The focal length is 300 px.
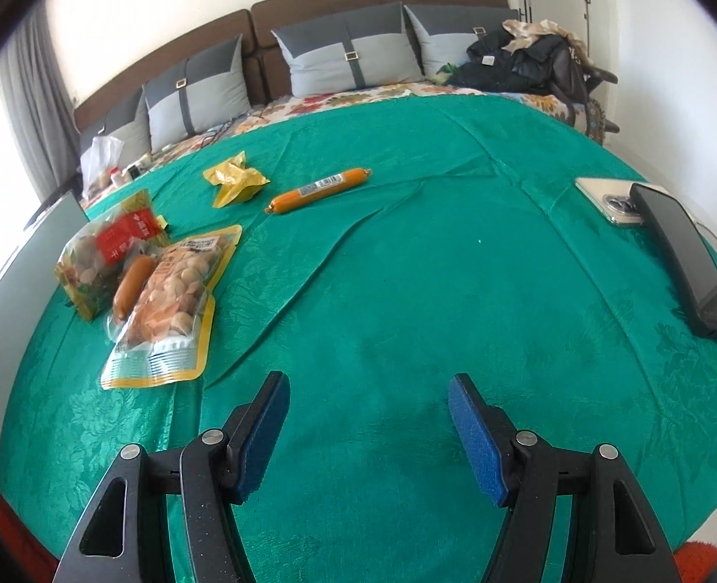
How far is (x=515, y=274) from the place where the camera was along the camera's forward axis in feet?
0.543

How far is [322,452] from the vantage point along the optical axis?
11.7cm

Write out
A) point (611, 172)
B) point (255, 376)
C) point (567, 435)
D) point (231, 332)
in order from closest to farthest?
point (567, 435)
point (255, 376)
point (231, 332)
point (611, 172)

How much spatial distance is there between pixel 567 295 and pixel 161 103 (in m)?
1.623

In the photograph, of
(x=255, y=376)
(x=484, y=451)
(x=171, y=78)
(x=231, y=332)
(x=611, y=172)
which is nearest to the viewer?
(x=484, y=451)

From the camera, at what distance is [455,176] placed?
253mm

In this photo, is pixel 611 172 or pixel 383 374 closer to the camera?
pixel 383 374

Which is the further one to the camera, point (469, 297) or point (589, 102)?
point (589, 102)

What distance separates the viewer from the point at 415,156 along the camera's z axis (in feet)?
0.969

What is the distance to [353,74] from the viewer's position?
1.008 m

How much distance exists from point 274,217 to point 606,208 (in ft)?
0.972

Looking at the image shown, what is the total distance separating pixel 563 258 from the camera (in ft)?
0.549

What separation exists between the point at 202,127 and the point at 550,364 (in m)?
1.463

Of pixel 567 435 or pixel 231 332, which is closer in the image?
pixel 567 435

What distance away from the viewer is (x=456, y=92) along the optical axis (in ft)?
2.731

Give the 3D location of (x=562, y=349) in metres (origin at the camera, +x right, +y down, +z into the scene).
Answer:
(0.105, 0.029, 0.127)

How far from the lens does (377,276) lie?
183mm

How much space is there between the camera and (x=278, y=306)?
18.0 cm

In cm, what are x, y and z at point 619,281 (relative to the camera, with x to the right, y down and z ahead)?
(17.3, -0.8, 14.5)

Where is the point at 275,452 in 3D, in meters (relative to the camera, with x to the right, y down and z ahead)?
(-0.038, 0.073, 0.120)

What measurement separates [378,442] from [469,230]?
15.2 centimetres

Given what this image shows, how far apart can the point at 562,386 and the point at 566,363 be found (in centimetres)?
1.4

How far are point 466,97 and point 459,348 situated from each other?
57.7 cm
